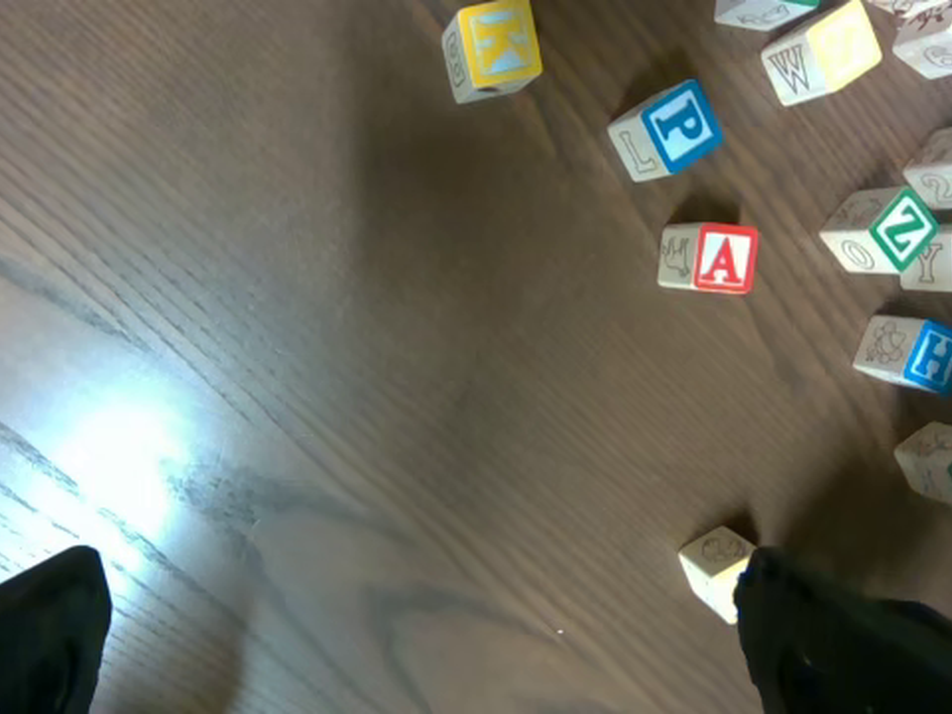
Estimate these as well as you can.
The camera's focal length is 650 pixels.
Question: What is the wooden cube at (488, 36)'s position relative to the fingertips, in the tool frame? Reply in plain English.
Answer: To touch the wooden cube at (488, 36), the robot must shift its gripper 2.8 centimetres right, 7.5 centimetres up and 21.1 centimetres forward.

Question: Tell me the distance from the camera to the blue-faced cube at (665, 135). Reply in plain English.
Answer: The blue-faced cube at (665, 135) lies at roughly 27.1 centimetres from the camera.

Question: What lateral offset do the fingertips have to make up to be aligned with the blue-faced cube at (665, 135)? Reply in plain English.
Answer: Measured sideways from the fingers, the position of the blue-faced cube at (665, 135) is 10.5 centimetres right.

